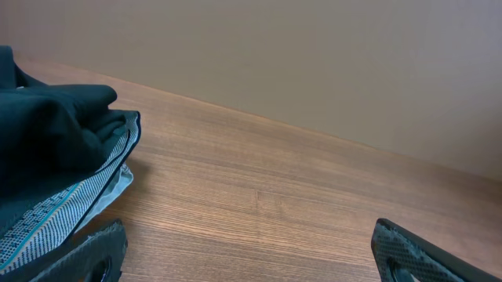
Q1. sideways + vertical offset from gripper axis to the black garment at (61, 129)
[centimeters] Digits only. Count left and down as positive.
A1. (+13.4, -0.1)

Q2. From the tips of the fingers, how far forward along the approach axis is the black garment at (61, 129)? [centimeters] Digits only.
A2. 9.3

